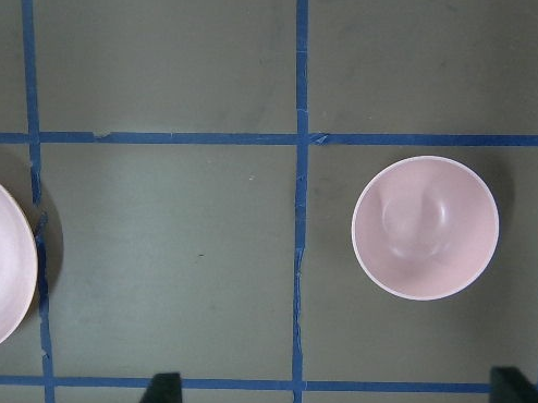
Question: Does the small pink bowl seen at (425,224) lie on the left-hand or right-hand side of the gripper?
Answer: Right.

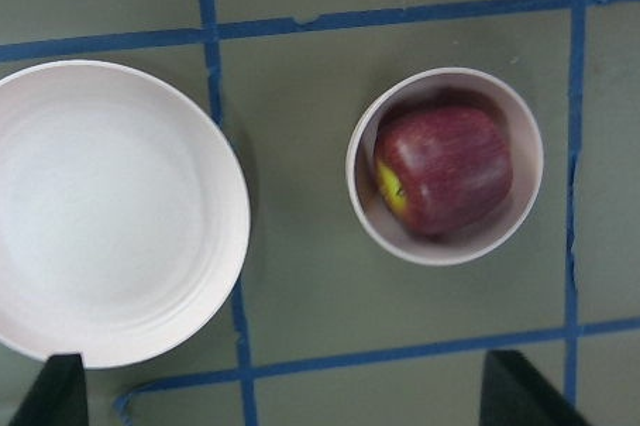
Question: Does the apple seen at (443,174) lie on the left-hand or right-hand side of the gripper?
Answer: Right.

